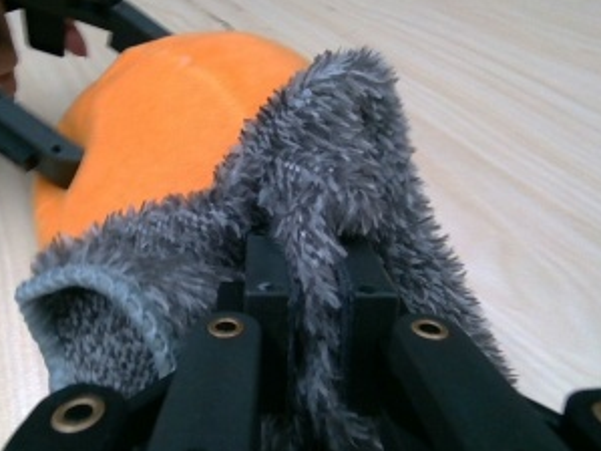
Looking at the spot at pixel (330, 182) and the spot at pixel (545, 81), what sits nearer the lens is the spot at pixel (330, 182).
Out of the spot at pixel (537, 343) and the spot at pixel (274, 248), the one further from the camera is the spot at pixel (537, 343).
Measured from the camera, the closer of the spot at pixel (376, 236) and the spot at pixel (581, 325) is the spot at pixel (376, 236).
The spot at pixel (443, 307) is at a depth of 0.10 meters.
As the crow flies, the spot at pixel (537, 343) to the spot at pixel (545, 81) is 0.18 meters.
